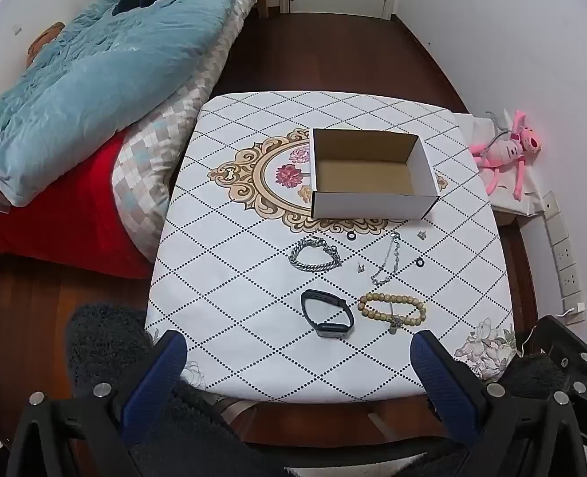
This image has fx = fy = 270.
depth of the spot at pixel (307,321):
35 centimetres
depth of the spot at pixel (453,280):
36 centimetres
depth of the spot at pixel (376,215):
40 centimetres
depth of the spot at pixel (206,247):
39 centimetres
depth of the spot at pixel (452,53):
105 centimetres
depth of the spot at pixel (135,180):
43 centimetres
